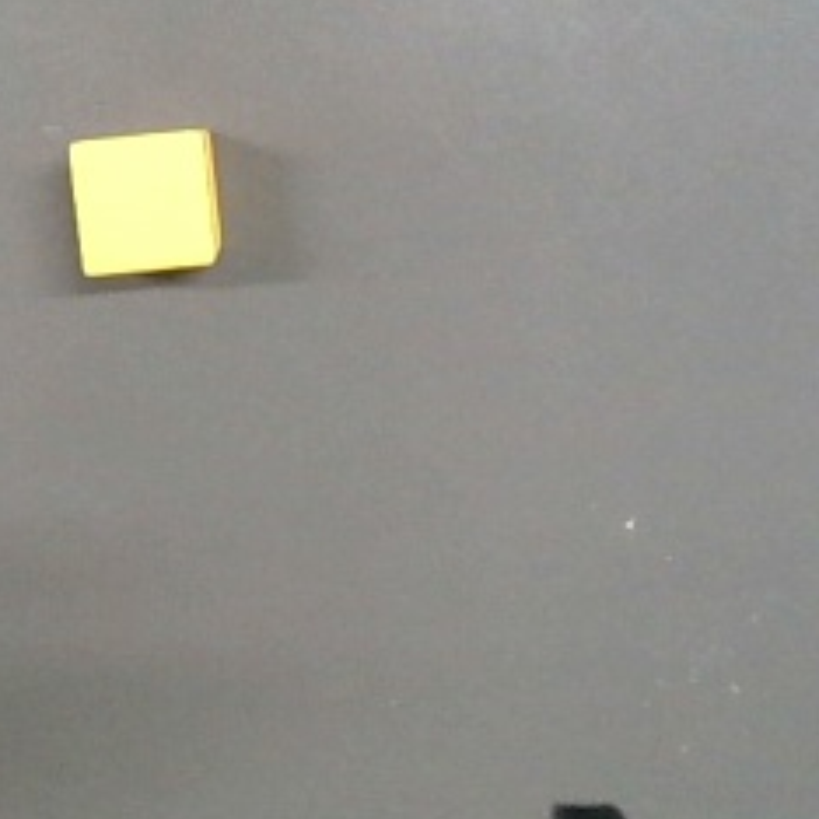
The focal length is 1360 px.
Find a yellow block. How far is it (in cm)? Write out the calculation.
Location: (148, 215)
Edges: (139, 134), (152, 270)
Span in pixels = √((152 − 139)² + (270 − 134)²) = 137 px
Real span ≈ 5.0 cm
Distance = focal length × real span / span in pixels = 1360 × 5.0 / 137 = 49.6 cm
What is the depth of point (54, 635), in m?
0.584
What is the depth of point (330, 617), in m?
0.577
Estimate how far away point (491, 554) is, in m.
0.569
